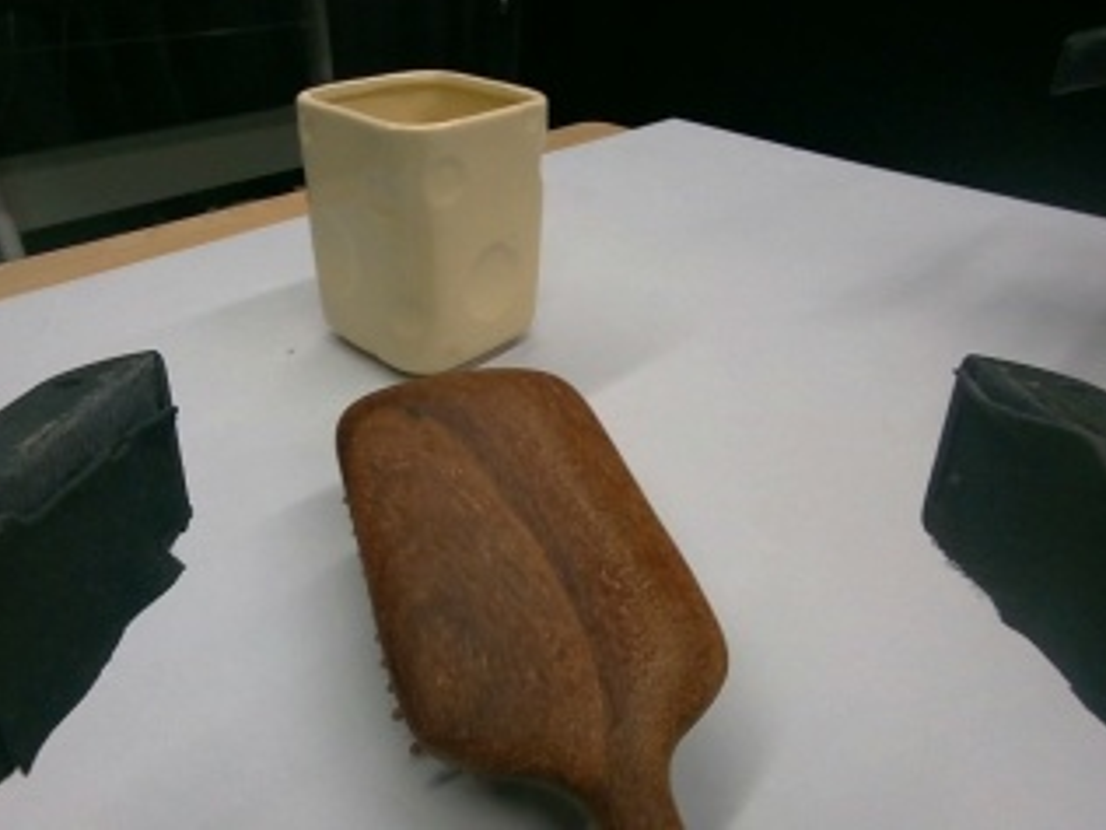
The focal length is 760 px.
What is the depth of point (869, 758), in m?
0.190
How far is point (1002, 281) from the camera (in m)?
0.428
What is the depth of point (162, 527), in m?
0.080
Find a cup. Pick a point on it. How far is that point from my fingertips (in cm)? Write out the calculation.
Where the fingertips would meet: at (573, 453), depth ≈ 11.2 cm
Cup: at (425, 138), depth ≈ 26.5 cm
Ahead = object depth − fingertip depth = 26.5 − 11.2 = 15.3 cm
Right of the fingertips ≈ -3.7 cm
Down from the fingertips ≈ -10.1 cm
Distance = √(ahead² + right² + down²) = √(15.3² + (-3.7)² + (-10.1)²) = 18.7 cm
